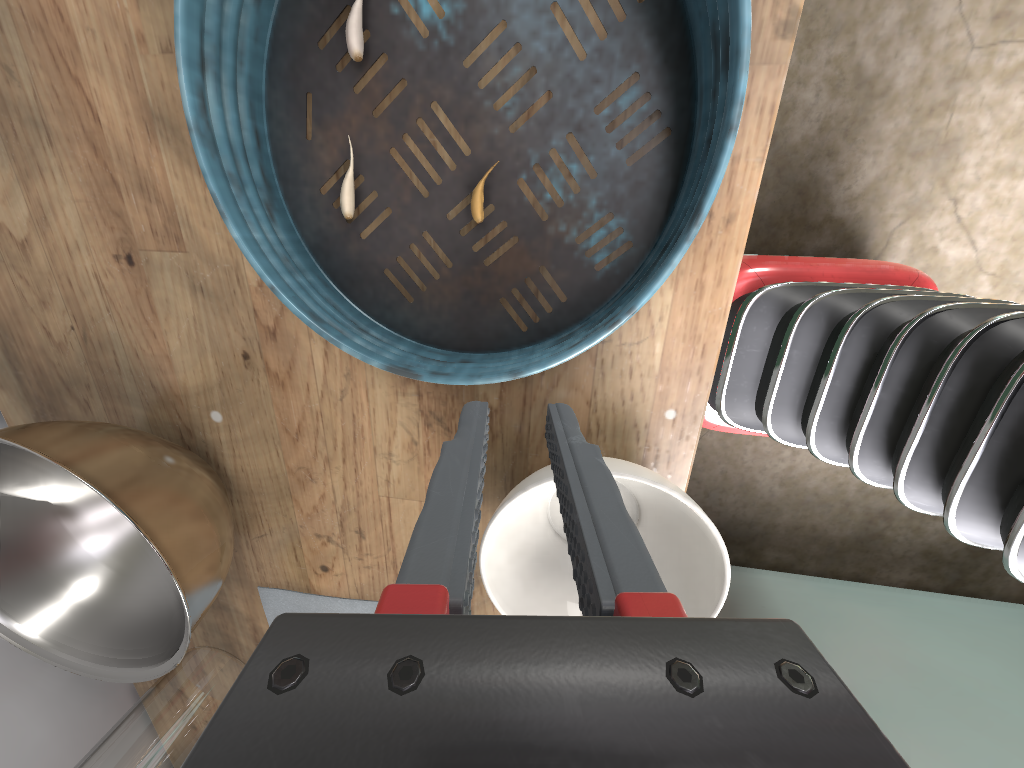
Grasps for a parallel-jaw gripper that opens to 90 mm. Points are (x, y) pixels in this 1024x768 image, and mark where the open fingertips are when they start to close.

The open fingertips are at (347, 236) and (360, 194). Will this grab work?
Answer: No

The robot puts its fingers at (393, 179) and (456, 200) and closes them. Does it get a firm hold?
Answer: No

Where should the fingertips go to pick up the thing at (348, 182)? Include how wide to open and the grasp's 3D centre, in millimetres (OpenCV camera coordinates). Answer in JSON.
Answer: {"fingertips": [[334, 190], [371, 189]], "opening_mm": 25, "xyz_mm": [-100, -122, 230]}

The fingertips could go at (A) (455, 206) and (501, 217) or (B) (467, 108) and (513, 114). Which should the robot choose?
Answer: A

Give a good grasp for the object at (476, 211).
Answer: [[443, 210], [518, 196]]

